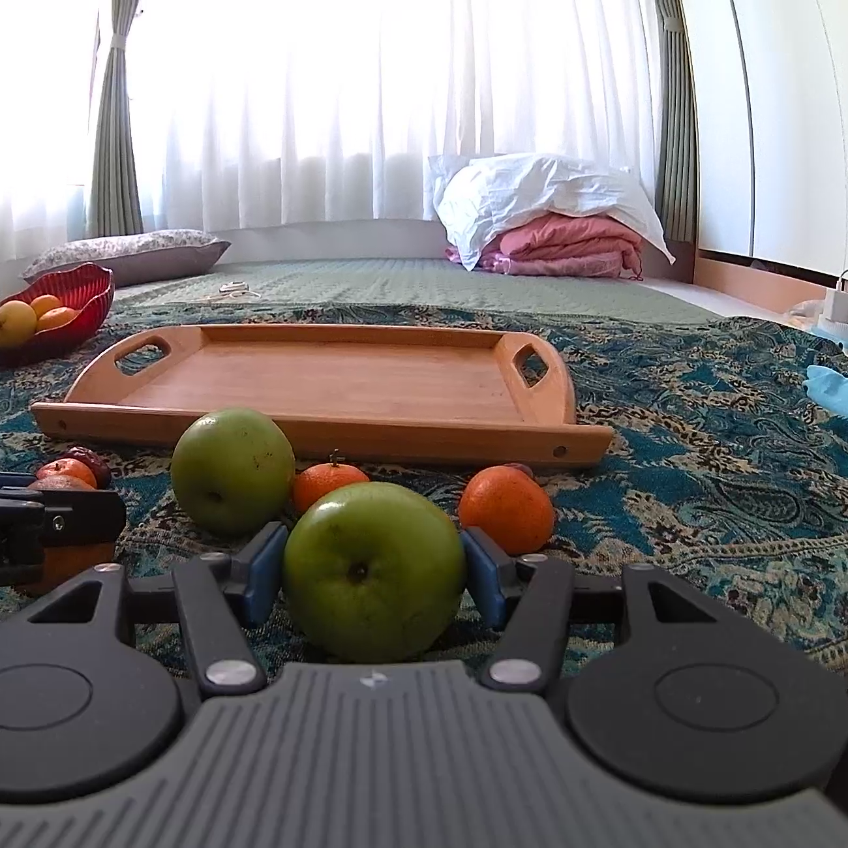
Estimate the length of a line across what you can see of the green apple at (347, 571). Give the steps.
Real size ≈ 4.6 cm
Edges: (283, 571), (466, 571)
Size in pixels = 466 − 283 = 183 px
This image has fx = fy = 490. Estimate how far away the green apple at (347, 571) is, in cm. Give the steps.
Depth = focal length × real size / size in pixels = 490 × 4.6 / 183 = 12.3 cm
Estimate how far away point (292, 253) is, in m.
1.805
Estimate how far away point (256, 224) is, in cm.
175.9
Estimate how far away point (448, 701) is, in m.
0.051
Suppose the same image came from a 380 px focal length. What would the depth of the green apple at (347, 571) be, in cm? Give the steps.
Depth = focal length × real size / size in pixels = 380 × 4.6 / 183 = 9.6 cm
